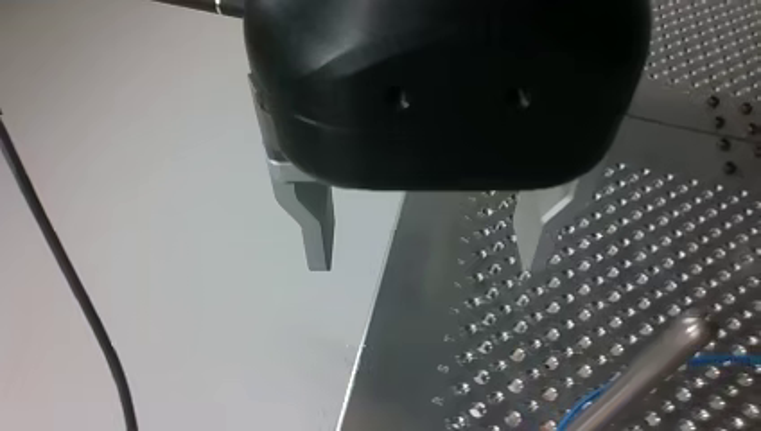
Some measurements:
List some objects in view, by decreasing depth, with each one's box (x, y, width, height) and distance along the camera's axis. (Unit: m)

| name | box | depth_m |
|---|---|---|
| blue cable | [556, 354, 205, 77] | 0.345 |
| silver metal rod | [567, 311, 151, 120] | 0.174 |

